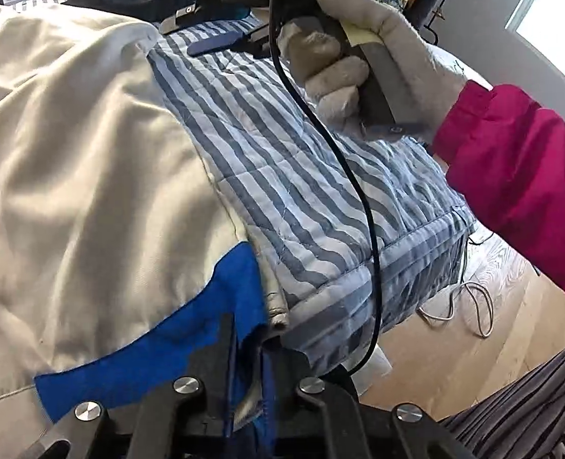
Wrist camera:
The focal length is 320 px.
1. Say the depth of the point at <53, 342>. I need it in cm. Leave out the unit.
11.2
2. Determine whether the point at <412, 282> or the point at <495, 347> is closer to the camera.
point at <412, 282>
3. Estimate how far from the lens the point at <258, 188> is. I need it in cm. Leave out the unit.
22.7
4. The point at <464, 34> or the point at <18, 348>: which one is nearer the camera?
point at <18, 348>
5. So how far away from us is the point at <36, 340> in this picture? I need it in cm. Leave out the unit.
11.0
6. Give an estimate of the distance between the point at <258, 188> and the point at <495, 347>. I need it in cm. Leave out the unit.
84.0
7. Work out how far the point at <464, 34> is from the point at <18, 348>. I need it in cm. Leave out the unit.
339.3
